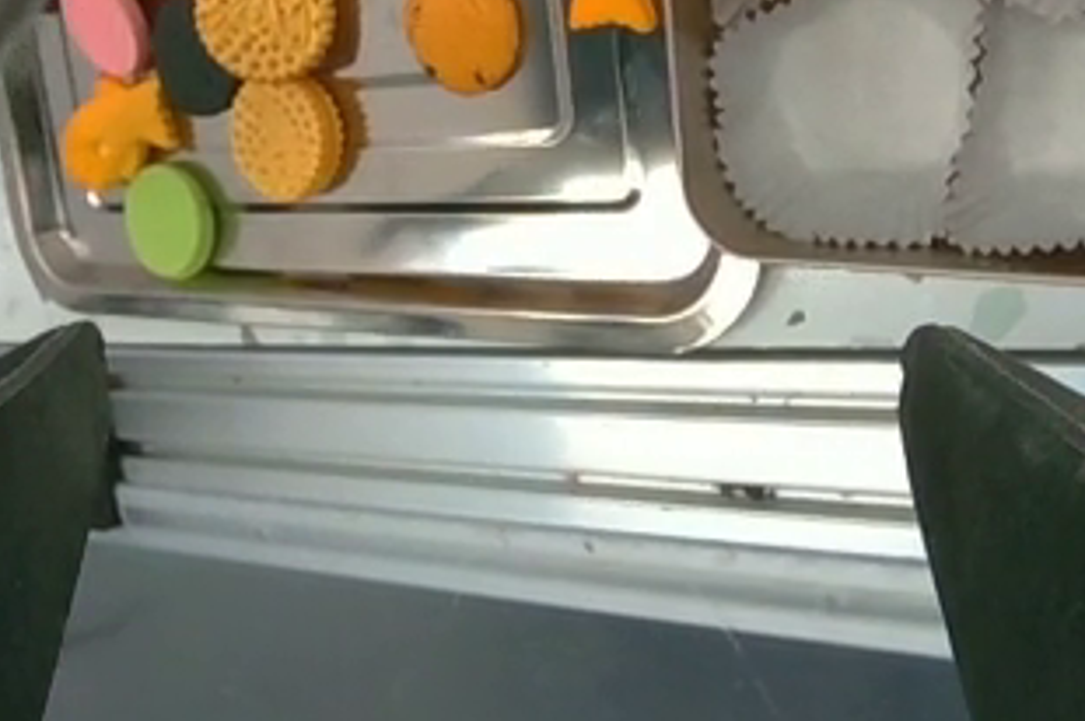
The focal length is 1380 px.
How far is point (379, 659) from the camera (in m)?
0.527
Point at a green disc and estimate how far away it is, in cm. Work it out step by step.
Location: (173, 211)
Edges: (169, 166), (169, 278)
Apparent size = 278 − 166 = 112 px
Real size ≈ 4.4 cm
Distance from the camera = focal length × real size / apparent size = 1380 × 4.4 / 112 = 54.2 cm
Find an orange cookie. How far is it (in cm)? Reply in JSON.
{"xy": [460, 19], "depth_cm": 44.1}
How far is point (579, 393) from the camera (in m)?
0.454
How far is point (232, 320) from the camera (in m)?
0.537
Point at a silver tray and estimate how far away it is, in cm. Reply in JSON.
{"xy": [523, 211], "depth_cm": 45.2}
